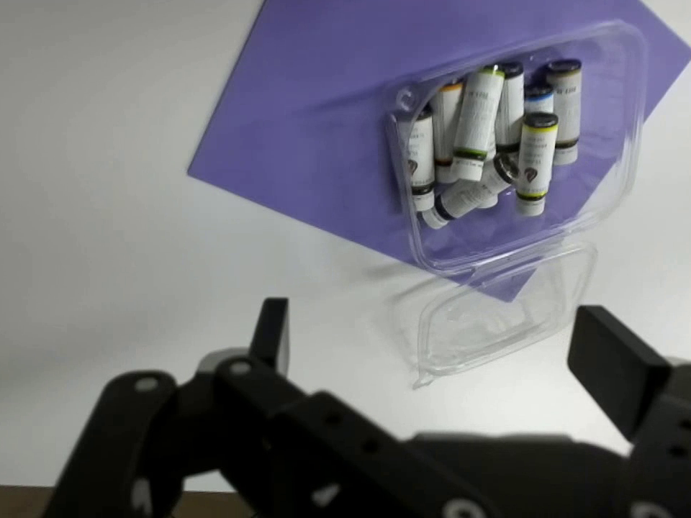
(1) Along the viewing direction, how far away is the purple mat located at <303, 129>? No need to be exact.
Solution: Approximately 37 cm.
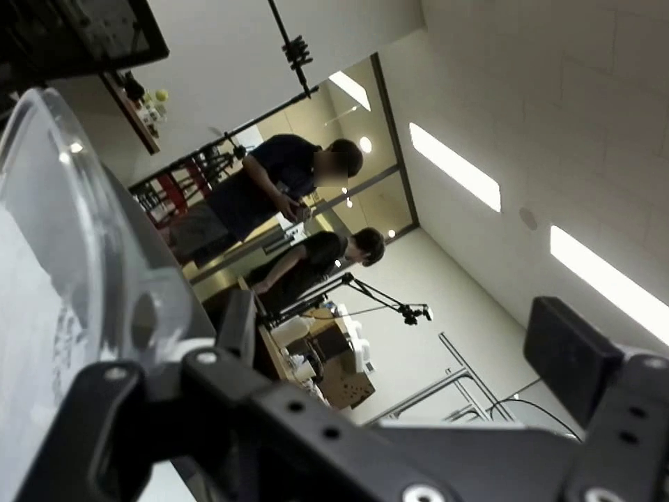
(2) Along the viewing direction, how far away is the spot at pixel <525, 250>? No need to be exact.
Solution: Approximately 403 cm.
